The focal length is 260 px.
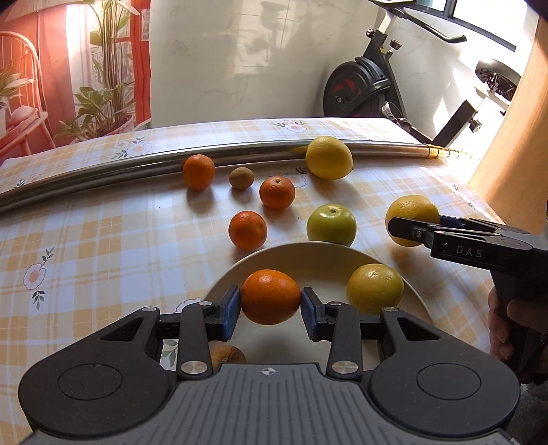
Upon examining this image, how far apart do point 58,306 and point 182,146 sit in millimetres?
268

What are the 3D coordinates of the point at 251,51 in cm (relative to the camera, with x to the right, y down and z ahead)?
(-9.6, -95.9, 111.6)

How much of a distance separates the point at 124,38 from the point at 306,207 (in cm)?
96.4

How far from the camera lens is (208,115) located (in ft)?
4.313

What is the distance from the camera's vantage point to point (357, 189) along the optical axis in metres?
0.329

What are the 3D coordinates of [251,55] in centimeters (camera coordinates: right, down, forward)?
(-9.3, -94.8, 113.7)

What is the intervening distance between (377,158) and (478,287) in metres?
0.268

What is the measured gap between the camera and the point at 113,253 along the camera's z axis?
0.209 meters

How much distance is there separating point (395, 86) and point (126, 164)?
1.127 meters

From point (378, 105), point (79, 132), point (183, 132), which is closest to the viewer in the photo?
point (183, 132)

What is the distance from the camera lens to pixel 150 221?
24.2 centimetres

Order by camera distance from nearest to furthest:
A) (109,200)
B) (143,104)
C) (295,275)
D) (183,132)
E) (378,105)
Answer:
1. (295,275)
2. (109,200)
3. (183,132)
4. (143,104)
5. (378,105)

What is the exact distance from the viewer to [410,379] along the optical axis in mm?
50

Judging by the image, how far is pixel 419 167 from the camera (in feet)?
1.353

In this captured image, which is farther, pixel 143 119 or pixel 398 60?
pixel 398 60

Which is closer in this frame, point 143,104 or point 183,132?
point 183,132

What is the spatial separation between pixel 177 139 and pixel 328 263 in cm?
29.2

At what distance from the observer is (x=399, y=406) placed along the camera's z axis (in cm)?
4.2

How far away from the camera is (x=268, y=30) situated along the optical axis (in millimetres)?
1046

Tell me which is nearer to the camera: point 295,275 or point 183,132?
point 295,275

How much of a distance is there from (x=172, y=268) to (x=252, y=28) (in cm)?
134.8

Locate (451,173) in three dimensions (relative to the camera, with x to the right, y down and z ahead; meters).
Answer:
(0.389, -0.125, 0.435)

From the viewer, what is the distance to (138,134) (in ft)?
1.190
